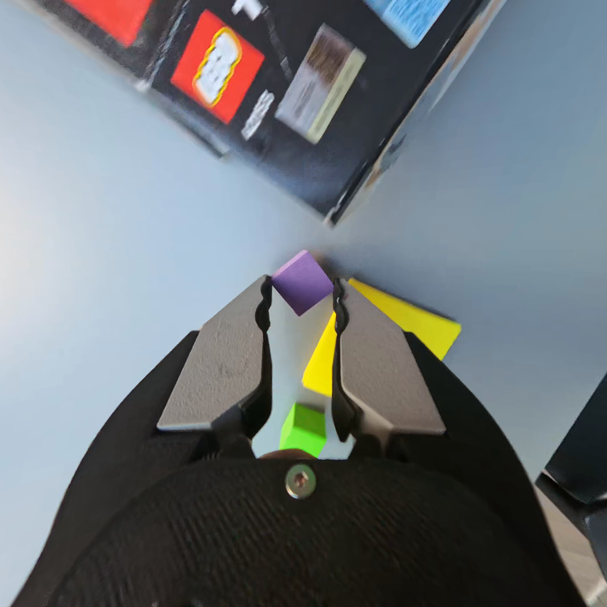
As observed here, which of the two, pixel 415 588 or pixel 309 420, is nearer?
pixel 415 588

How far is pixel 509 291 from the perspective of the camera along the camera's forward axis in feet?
0.544

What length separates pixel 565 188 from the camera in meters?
0.149

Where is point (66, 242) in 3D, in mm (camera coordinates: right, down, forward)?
(-150, -39, 162)

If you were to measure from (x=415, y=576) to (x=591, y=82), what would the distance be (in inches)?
9.09

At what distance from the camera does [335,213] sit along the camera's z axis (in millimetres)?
87

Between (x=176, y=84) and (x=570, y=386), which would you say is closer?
(x=176, y=84)

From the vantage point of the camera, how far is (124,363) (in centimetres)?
18.3

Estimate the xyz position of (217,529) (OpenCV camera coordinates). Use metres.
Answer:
(-0.015, 0.039, 0.044)

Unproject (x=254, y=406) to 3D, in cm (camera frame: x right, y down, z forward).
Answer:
(-1.4, 2.8, 7.0)

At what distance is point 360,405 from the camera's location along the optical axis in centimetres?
6.8

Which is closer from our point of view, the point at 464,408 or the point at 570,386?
the point at 464,408

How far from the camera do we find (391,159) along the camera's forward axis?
9.3cm

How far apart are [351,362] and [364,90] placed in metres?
0.082

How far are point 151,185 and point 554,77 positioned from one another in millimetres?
231

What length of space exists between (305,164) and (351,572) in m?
0.096

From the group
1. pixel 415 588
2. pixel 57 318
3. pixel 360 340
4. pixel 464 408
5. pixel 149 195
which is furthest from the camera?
pixel 57 318

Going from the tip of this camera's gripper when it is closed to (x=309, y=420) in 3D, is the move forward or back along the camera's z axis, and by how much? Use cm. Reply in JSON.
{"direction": "forward", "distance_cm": 2.6}

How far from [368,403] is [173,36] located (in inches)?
4.62

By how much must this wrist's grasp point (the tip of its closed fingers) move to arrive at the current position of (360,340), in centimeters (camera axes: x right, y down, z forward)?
(2.1, 2.8, -6.2)

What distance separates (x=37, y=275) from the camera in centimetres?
16.7

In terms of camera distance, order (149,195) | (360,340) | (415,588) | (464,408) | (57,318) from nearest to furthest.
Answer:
1. (415,588)
2. (464,408)
3. (360,340)
4. (149,195)
5. (57,318)

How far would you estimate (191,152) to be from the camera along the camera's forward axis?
14.8cm

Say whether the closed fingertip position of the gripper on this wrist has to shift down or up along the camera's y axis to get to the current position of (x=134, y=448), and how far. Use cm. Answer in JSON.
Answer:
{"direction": "down", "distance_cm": 4.8}

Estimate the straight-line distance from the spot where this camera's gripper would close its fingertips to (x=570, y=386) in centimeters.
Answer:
20.8

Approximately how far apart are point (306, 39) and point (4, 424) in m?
0.315

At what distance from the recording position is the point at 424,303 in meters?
0.169
